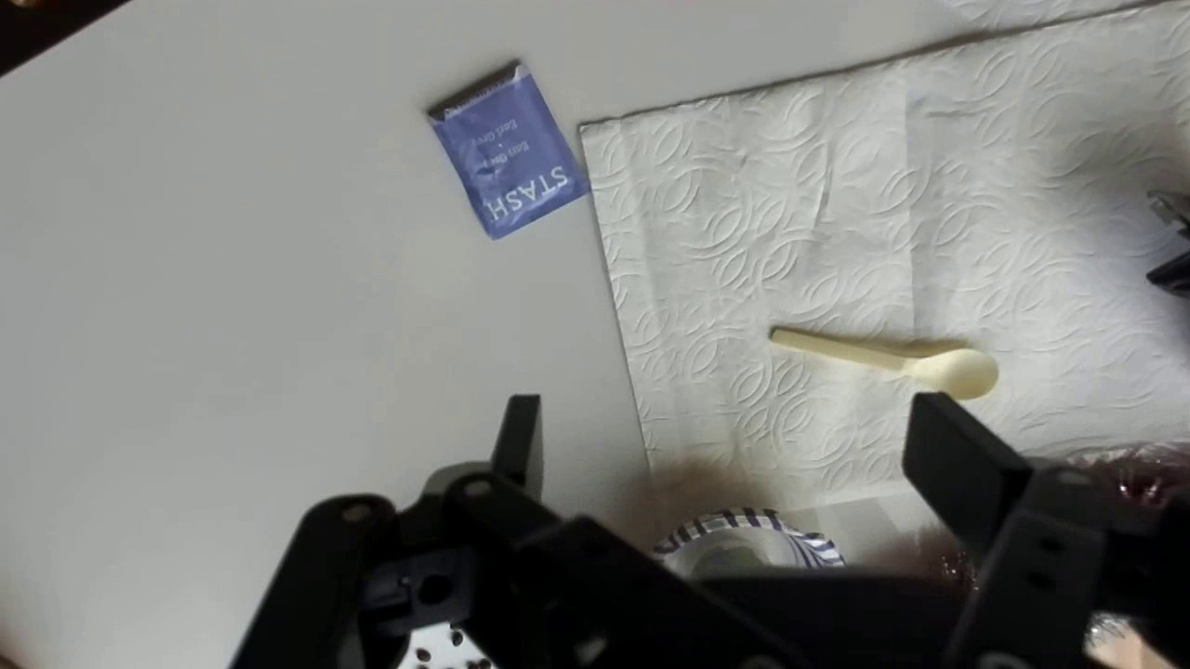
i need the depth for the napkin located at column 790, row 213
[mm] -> 391
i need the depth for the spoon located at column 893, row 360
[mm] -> 416
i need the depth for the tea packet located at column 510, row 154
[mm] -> 372
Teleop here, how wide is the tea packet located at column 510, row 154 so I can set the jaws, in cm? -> 6.1
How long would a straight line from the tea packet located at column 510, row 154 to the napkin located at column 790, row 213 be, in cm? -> 16.2
